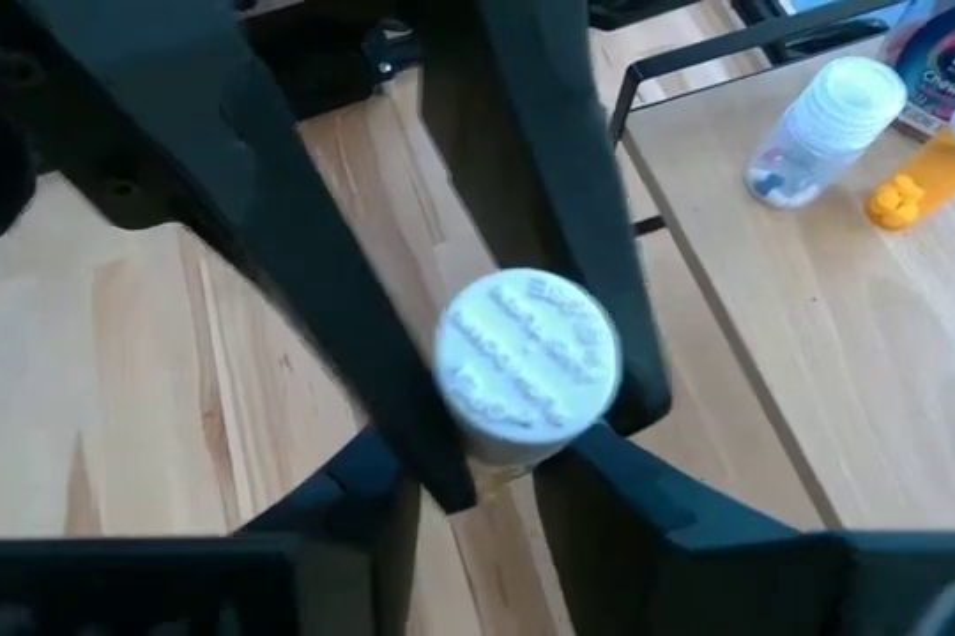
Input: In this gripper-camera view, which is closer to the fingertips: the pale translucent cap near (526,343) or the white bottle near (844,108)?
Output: The pale translucent cap
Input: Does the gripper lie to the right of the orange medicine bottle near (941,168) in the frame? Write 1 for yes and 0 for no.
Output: 0
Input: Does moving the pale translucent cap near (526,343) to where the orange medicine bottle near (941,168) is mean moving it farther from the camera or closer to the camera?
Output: Farther
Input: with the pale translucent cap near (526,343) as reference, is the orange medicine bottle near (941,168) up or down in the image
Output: Up
